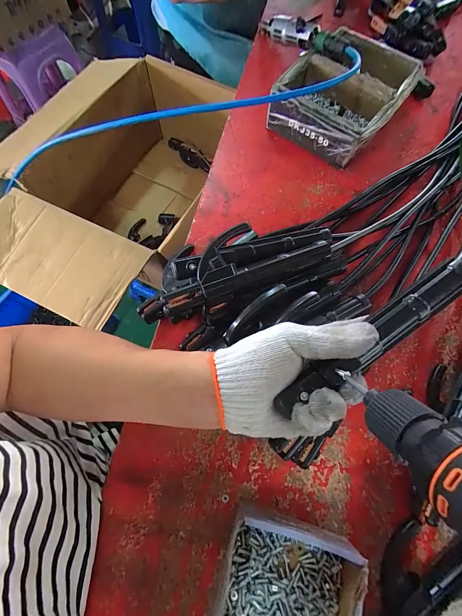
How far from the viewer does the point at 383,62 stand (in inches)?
19.53

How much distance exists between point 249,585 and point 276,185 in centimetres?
52.9

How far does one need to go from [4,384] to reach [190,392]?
0.581 feet

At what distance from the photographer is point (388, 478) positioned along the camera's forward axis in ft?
1.035

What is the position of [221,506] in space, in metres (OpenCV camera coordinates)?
(-0.011, 0.222, 0.302)

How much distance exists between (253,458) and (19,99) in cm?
179.8

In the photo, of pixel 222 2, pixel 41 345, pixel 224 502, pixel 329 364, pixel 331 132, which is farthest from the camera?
pixel 222 2

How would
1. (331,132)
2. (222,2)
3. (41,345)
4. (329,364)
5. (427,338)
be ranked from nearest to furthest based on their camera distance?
(329,364) < (41,345) < (427,338) < (331,132) < (222,2)

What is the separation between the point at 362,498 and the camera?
308 mm

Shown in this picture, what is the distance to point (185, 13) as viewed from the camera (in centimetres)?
65.6

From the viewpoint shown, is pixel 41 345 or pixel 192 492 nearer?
pixel 41 345

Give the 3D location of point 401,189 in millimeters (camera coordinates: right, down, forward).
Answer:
(290, -201, 458)

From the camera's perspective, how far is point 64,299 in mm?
473

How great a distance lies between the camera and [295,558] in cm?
28.4

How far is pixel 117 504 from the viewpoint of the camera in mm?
300

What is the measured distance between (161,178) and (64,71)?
1072 mm

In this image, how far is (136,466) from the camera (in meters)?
0.314

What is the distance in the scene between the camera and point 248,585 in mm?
268

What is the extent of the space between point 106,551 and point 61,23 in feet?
5.416

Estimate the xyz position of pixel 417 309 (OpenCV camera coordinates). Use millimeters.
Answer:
(157, 1, 228)

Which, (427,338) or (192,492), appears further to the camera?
(427,338)

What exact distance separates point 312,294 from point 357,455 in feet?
0.669
